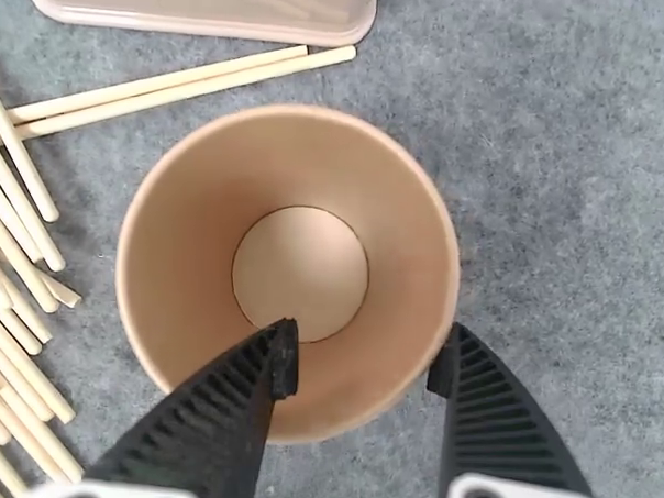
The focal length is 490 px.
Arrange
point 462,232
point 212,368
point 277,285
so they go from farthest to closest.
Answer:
point 462,232, point 277,285, point 212,368

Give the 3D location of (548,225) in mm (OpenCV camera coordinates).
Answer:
(100, -11, 229)

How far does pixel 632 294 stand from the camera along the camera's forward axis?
0.233m

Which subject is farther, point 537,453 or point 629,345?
point 629,345

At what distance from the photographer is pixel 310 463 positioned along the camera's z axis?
21.2 centimetres

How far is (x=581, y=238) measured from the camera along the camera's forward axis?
23.1 centimetres

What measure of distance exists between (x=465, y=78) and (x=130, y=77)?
0.480ft

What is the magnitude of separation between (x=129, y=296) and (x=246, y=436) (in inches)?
1.87

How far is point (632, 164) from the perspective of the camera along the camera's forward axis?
9.27 inches

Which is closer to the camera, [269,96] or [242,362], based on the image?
[242,362]

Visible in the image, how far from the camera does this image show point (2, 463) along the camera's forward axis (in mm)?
196

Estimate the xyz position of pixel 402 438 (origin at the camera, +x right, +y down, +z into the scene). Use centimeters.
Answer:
(3.1, 8.3, 21.8)

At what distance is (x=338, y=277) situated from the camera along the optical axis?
19.4 centimetres

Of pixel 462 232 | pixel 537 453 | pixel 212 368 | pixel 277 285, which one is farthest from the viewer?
pixel 462 232

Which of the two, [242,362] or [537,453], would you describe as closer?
[537,453]

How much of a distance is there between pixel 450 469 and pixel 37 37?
8.83 inches

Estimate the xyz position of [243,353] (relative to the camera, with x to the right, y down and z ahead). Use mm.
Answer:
(-21, 24, 116)

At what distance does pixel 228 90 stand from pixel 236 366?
14.2cm

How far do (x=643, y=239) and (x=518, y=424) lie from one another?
186mm

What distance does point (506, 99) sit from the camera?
0.229m

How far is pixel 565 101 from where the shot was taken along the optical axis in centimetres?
23.3

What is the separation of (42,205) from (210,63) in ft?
0.292

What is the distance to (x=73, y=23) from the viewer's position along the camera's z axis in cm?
20.8
